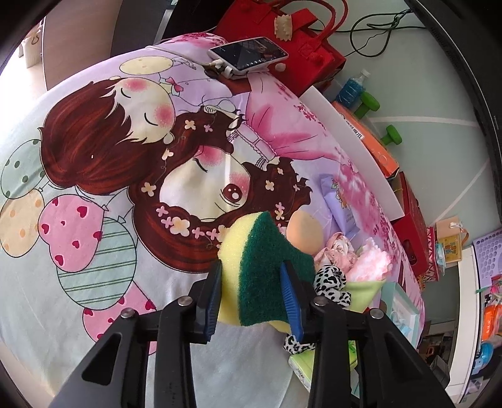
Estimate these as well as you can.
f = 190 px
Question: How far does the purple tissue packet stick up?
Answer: 2.1 cm

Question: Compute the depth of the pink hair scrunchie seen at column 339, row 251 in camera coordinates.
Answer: 20.0 cm

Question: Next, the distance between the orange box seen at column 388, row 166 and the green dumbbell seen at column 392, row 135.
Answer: 25.2 cm

